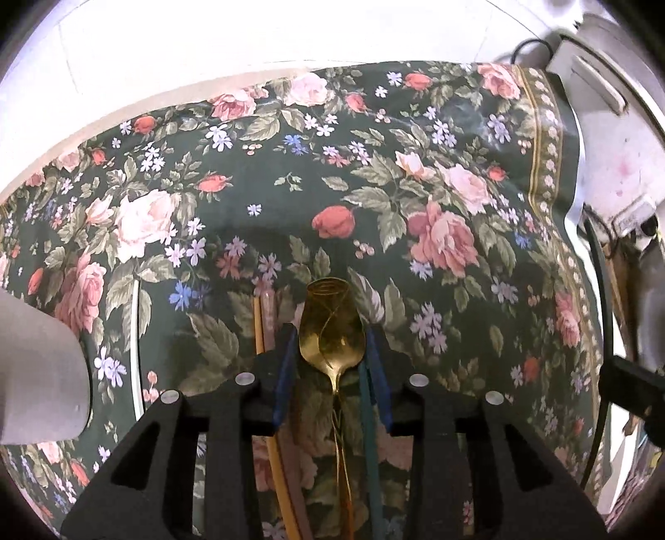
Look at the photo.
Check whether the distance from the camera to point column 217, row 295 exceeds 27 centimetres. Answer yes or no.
No.
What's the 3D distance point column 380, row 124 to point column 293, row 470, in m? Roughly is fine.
0.27 metres.
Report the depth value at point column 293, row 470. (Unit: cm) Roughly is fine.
10 centimetres.
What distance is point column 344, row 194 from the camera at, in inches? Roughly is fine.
7 inches.
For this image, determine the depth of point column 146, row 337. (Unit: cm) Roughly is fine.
11 centimetres.
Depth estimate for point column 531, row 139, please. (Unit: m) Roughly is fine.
0.17 metres.
